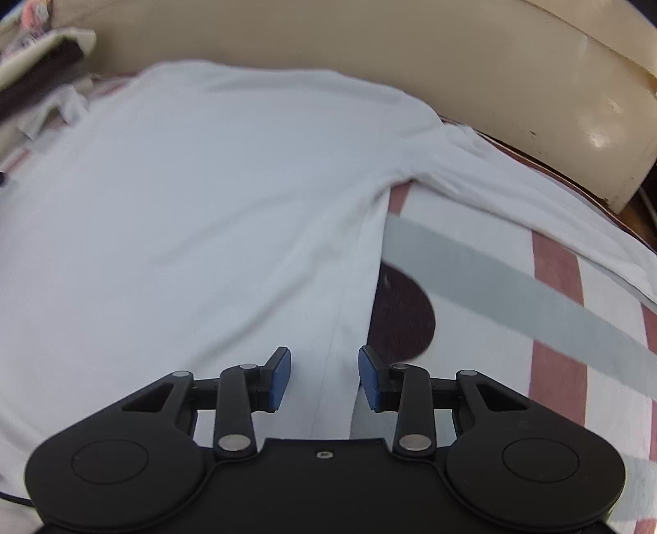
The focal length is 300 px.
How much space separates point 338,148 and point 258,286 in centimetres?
14.6

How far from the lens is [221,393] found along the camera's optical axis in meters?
0.08

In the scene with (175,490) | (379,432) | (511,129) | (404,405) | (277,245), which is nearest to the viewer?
(175,490)

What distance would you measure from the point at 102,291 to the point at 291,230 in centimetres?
13.7

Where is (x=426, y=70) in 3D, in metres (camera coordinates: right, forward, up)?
(0.144, 0.313, 0.283)

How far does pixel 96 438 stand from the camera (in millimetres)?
47

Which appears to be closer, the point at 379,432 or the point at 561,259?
the point at 379,432

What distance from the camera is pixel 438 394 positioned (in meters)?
0.09

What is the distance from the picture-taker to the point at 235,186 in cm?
21.7

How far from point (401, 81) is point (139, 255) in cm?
38.4

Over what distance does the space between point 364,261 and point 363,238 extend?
0.02 m

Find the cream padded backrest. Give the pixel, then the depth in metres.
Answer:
[493,70], 0.270 metres

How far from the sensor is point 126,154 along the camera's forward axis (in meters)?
0.24

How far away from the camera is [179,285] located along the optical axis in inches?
6.84

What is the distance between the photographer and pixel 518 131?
1.034 ft

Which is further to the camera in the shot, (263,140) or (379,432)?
(263,140)

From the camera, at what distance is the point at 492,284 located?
0.18m

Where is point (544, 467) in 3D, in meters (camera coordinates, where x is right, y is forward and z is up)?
(0.045, 0.039, -0.037)

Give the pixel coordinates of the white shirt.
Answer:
(214,197)
